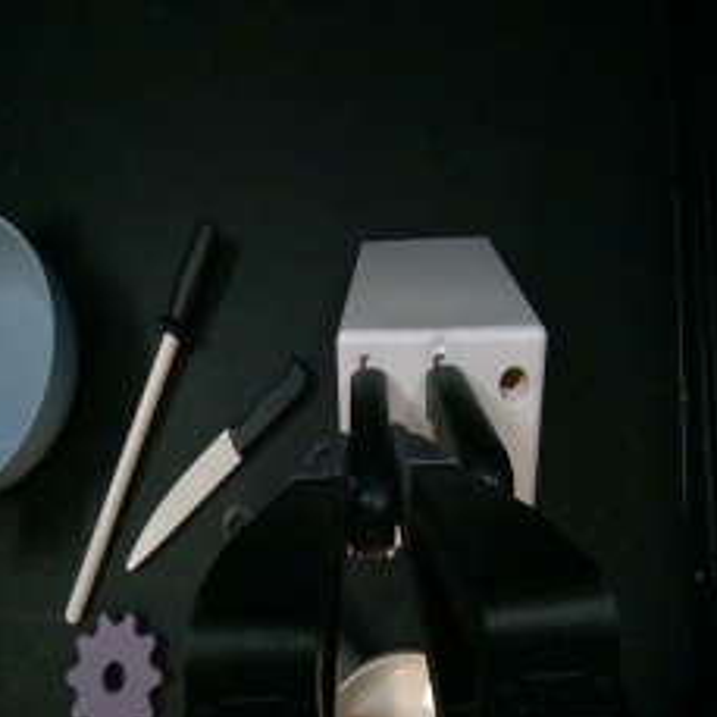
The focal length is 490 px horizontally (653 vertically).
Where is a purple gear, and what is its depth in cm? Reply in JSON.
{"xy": [114, 677], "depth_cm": 28.6}
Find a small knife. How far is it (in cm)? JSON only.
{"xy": [233, 446], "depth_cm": 29.0}
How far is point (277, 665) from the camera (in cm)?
7.0
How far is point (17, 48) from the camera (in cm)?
34.2
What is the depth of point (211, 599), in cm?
7.5
